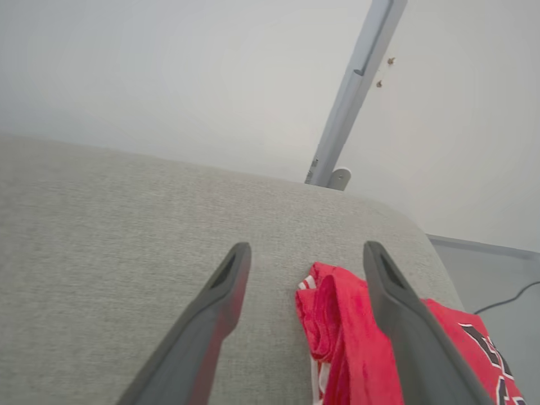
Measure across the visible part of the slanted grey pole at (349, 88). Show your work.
Actual size ≈ 5.3 cm
Endpoints: (340, 84), (366, 96)
Size in the image = sqrt((366 - 340)^2 + (96 - 84)^2) = 29 px
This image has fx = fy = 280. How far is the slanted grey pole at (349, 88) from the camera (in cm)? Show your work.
Depth = focal length * actual size / size in the image = 280 * 5.3 / 29 = 51.2 cm
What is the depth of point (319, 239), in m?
0.304
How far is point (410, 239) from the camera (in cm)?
36.2
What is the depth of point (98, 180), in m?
0.271
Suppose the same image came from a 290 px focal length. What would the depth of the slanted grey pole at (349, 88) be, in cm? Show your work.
Depth = focal length * actual size / size in the image = 290 * 5.3 / 29 = 53.0 cm
